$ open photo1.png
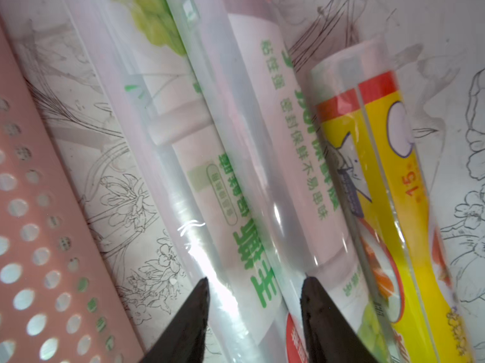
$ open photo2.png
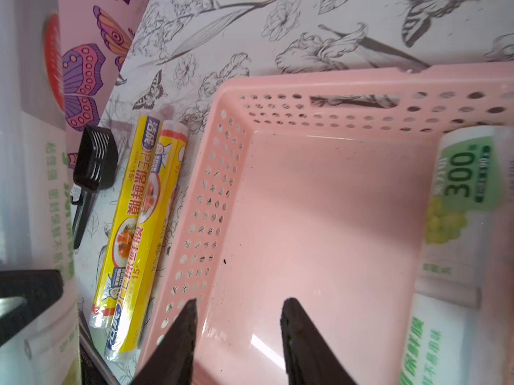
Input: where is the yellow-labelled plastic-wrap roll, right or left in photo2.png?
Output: Left
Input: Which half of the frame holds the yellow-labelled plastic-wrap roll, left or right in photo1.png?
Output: Right
